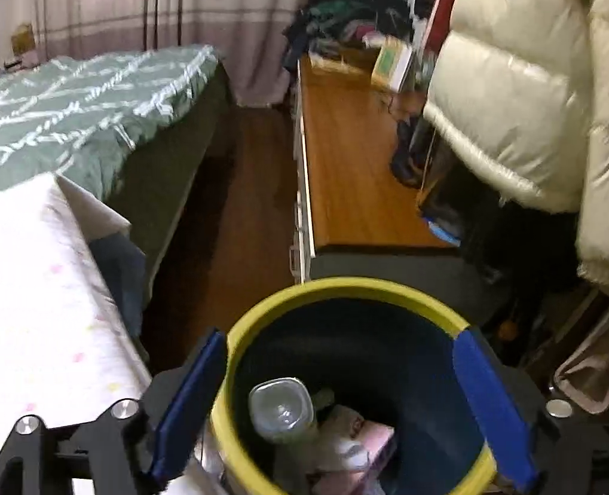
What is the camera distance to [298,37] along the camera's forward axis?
1.890m

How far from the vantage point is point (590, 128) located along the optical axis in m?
0.225

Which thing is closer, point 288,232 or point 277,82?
point 288,232

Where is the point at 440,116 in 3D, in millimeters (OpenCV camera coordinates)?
(176, -172, 438)

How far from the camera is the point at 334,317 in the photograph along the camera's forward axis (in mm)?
350

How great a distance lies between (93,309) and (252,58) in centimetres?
271.4

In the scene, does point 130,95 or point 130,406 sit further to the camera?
point 130,95

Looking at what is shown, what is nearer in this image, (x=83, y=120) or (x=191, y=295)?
(x=83, y=120)

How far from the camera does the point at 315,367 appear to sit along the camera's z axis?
14.60 inches

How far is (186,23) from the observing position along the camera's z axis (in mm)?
2308

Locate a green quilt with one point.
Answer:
(12, 130)

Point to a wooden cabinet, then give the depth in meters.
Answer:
(352,171), 0.792 meters

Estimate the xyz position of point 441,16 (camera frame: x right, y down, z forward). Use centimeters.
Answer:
(20.0, -35.2, 45.0)

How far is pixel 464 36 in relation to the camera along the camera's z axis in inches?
14.48

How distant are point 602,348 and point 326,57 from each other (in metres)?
1.835

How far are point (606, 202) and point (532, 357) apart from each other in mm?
362

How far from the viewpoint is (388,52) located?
1.397m

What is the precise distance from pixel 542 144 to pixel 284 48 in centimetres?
264.2

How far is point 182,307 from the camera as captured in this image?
48.48 inches

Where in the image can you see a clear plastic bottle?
(281, 411)
